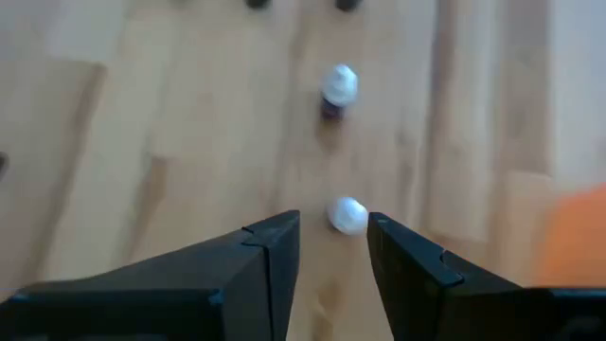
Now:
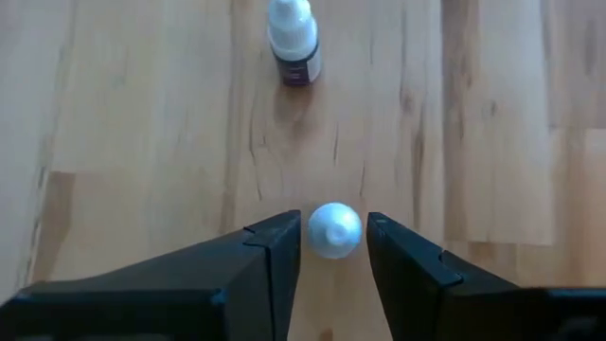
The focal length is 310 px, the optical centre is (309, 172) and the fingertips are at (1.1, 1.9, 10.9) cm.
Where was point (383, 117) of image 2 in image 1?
[385, 146]
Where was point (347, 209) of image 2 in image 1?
[356, 202]
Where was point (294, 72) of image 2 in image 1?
[333, 111]
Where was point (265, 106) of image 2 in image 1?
[308, 129]
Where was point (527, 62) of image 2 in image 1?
[478, 124]
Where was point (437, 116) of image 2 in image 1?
[418, 151]
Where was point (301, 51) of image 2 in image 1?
[344, 101]
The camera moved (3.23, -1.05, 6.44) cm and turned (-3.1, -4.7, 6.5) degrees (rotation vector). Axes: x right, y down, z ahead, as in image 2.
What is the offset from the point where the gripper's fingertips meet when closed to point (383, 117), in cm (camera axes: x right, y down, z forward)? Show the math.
Same point in image 1: (385, 146)
Lens distortion: small
Without the rotation = (385, 146) rotated by (3.1, 4.7, -6.5) degrees = (409, 118)
Shift in x = 409 - 383 = 26 px
Pixels from centre = 409 - 309 = 100 px
Depth = (focal length · move right - pixels from centre · move ahead) / shift = (310 · 3.23 - 100 · 6.44) / 26 = (1001.3 - 644) / 26 = 357.3 / 26 = 13.7 cm
Right of the camera = (x - centre x) · depth / focal length = (383 - 309) · 13.7 / 310 = 3.3 cm
Down from the camera = (y - centre y) · depth / focal length = (117 - 172) · 13.7 / 310 = -2.4 cm
From the fingertips = (right, down, depth) - fingertips = (3.3, -2.4, 13.7) - (1.1, 1.9, 10.9) = (2.2, -4.3, 2.8) cm
Between the fingers? no
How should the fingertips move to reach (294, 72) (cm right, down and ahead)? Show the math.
Same point in image 1: (333, 111)
Lens distortion: small
Without the rotation = (333, 111) rotated by (3.1, 4.7, -6.5) degrees = (351, 89)
Shift in x = 351 - 294 = 57 px
Pixels from centre = 351 - 309 = 42 px
Depth = (focal length · move right - pixels from centre · move ahead) / shift = (310 · 3.23 - 42 · 6.44) / 57 = (1001.3 - 270.48) / 57 = 730.82 / 57 = 12.8 cm
Right of the camera = (x - centre x) · depth / focal length = (294 - 309) · 12.8 / 310 = -0.6 cm
Down from the camera = (y - centre y) · depth / focal length = (72 - 172) · 12.8 / 310 = -4.1 cm
From the fingertips = (right, down, depth) - fingertips = (-0.6, -4.1, 12.8) - (1.1, 1.9, 10.9) = (-1.7, -6.0, 1.9) cm
Between the fingers? no
